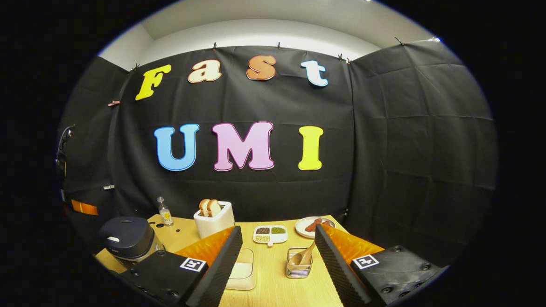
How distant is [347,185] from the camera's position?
998 mm

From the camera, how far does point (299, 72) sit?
0.89 meters

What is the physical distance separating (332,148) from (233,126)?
25.58 inches

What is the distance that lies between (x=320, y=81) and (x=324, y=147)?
1.774 ft

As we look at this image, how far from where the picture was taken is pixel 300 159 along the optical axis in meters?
0.91

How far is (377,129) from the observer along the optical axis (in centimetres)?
81.5

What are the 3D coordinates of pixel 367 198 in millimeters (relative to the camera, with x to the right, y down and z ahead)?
(662, 352, 850)

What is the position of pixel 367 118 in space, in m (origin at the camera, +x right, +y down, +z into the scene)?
(0.675, -0.294, 0.895)

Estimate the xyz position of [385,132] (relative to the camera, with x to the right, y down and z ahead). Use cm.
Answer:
(72.3, -16.4, 75.5)

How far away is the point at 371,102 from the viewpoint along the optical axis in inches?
33.24

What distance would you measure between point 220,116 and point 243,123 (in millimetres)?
148

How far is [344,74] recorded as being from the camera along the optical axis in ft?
3.20

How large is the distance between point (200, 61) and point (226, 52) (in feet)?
0.63

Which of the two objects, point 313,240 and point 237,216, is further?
point 237,216

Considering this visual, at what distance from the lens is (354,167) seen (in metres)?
0.99

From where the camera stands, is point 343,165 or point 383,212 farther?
point 343,165

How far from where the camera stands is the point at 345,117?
978mm

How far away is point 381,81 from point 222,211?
1317mm

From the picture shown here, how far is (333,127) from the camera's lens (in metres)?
0.96

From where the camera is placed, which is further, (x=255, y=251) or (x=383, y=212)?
(x=383, y=212)

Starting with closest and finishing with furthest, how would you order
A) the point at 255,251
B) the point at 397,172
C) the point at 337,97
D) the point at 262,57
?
1. the point at 255,251
2. the point at 397,172
3. the point at 262,57
4. the point at 337,97

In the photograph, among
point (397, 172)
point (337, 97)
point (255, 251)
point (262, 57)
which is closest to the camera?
point (255, 251)

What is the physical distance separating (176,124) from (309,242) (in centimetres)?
99.3
